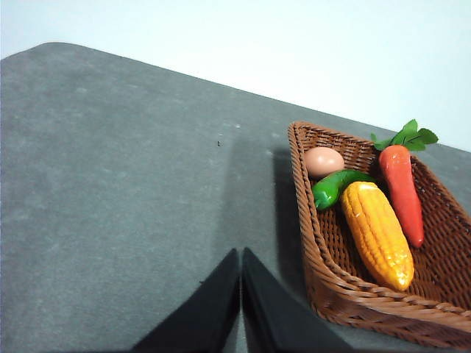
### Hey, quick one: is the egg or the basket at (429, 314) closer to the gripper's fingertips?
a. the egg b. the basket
b

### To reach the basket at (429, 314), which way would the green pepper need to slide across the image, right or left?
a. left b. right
b

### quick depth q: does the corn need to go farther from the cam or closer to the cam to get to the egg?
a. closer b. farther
b

